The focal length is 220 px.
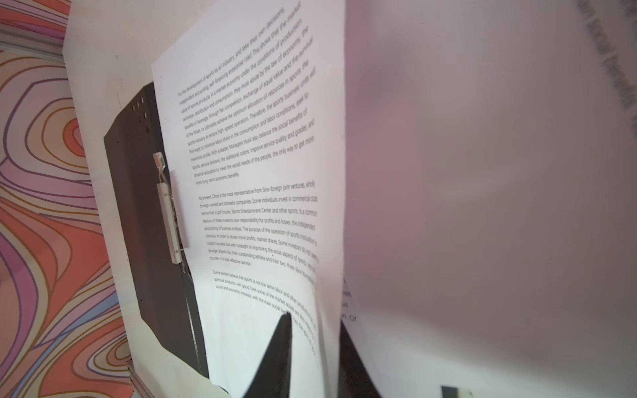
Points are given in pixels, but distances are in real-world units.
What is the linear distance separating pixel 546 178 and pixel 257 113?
134mm

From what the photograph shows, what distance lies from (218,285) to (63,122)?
25.19 inches

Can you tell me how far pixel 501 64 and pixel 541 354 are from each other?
9.3cm

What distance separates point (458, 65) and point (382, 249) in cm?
7.4

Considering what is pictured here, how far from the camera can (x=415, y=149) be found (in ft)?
0.29

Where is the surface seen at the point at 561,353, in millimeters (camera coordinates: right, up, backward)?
(85, -48, -74)

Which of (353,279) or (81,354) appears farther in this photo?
(81,354)

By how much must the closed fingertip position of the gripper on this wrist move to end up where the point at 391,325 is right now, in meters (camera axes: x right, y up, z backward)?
(0.042, -0.008, -0.015)

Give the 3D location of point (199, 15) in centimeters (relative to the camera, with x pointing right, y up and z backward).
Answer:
(-7.9, 12.7, -16.4)

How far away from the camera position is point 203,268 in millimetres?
215

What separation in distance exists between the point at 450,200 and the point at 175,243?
21.5cm

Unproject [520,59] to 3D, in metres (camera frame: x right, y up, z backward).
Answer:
(0.066, 0.040, -0.069)

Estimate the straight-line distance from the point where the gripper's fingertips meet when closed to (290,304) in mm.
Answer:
56

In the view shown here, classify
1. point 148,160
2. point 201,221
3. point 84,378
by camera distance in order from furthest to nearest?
point 84,378
point 148,160
point 201,221

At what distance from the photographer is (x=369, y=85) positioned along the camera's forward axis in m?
0.10

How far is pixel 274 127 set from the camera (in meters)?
0.13

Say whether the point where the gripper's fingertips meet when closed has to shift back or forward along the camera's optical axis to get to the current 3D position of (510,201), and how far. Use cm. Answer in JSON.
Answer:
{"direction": "back", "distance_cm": 1.9}

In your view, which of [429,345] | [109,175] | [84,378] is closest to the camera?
[429,345]

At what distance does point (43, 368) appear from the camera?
0.48m

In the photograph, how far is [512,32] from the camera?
0.07m

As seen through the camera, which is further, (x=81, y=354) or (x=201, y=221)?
(x=81, y=354)

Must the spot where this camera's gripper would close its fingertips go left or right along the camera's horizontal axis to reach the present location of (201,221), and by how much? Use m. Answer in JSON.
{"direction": "left", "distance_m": 0.095}

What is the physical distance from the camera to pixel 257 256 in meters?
0.16

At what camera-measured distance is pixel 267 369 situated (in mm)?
65

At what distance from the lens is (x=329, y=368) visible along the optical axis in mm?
137

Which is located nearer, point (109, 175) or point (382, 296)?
point (382, 296)

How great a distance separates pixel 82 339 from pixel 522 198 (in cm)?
80.8
